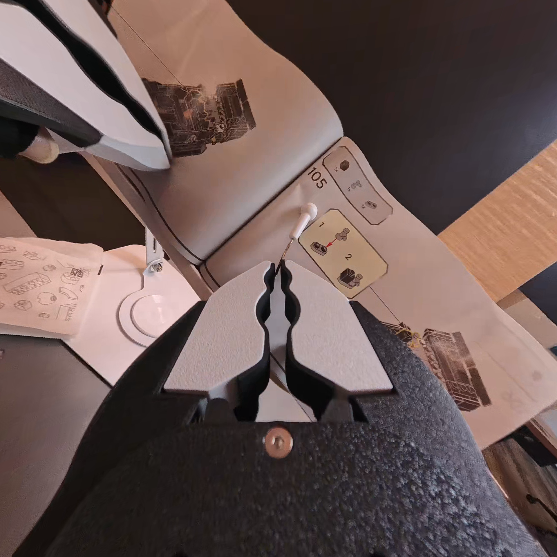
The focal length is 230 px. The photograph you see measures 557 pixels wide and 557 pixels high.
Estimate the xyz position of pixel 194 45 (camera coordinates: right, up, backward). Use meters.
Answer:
(-0.051, 0.142, -0.143)

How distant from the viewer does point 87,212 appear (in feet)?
1.095

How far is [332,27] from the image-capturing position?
0.485 ft

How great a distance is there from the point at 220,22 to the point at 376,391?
212 mm

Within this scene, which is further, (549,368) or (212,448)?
(549,368)

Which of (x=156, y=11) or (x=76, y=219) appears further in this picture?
(x=76, y=219)

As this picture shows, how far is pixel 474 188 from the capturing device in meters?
0.146

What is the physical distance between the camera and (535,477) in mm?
3035

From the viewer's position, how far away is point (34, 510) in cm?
15.3

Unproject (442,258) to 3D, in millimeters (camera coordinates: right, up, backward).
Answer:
(97, 12, -139)

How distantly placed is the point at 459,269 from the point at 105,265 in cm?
35.8

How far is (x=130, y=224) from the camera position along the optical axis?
0.372m

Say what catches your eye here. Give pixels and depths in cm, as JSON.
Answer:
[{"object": "white stand", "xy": [168, 301], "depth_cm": 31.1}, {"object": "white-tipped pin", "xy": [304, 220], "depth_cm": 14.4}]

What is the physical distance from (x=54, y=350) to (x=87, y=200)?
0.241 meters

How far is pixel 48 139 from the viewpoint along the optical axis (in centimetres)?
10.3

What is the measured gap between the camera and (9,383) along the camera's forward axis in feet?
0.595

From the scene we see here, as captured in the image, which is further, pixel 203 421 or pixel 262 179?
pixel 262 179

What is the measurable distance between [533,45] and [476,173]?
2.91 inches
